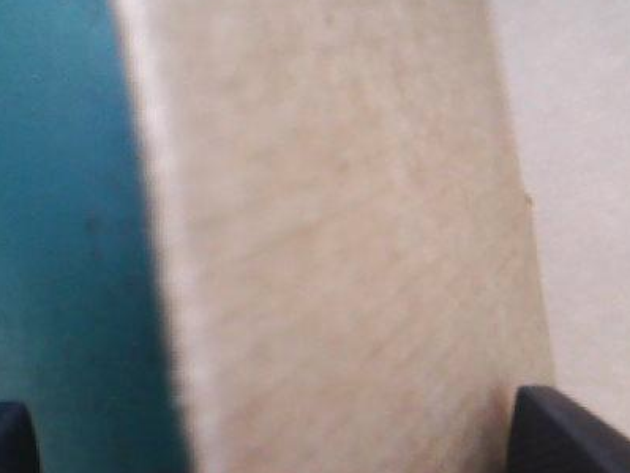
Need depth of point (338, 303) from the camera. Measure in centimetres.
8.5 cm
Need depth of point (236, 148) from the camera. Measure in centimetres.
7.2 cm
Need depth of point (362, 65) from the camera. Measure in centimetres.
9.8 cm
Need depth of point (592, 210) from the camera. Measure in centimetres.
16.4 cm
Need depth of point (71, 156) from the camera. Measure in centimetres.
15.9 cm
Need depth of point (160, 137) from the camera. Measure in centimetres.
6.4 cm
